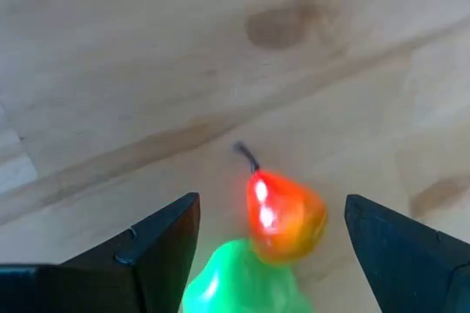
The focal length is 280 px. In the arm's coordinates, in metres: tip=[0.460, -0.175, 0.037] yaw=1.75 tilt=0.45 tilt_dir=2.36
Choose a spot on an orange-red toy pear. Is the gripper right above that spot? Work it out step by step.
Orange-red toy pear: pixel (287, 208)
Where the gripper would land: (271, 208)
Error right in the image ~ 0.001 m
Error up in the image ~ 0.002 m
Image right, in the arm's axes = (cos(yaw), sin(yaw)) = (cos(1.75), sin(1.75)) = (-0.178, 0.984)
Image up, in the arm's axes = (-sin(yaw), cos(yaw)) = (-0.984, -0.178)
Move = error right * image right + error up * image up = 0.001 * (-0.178, 0.984) + 0.002 * (-0.984, -0.178) = (-0.002, 0.001) m
New position = tip + move = (0.460, -0.175) + (-0.002, 0.001) = (0.458, -0.174) m
Distance to move = sqrt((-0.002)**2 + 0.001**2) = 0.002 m
Lined up (within 0.02 m)? 0.002 < 0.02, so yes
